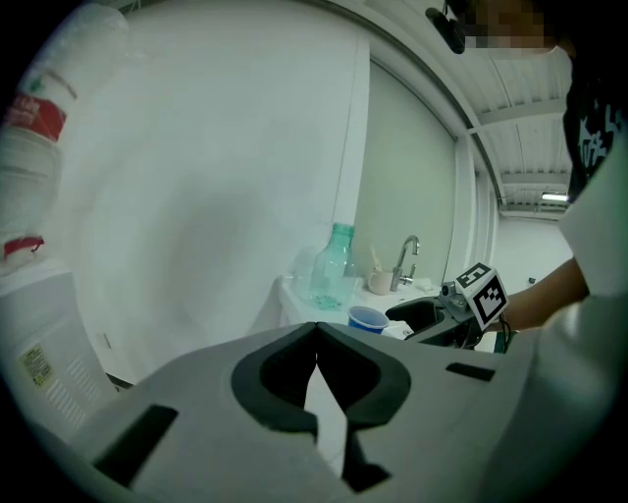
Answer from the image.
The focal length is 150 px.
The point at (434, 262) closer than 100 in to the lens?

yes

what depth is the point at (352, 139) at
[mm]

approximately 510 mm

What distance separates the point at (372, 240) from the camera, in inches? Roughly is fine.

approximately 30 in

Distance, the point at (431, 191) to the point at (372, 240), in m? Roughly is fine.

approximately 0.80 m

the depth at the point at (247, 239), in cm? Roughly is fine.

approximately 44 cm

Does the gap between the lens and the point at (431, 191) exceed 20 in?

yes

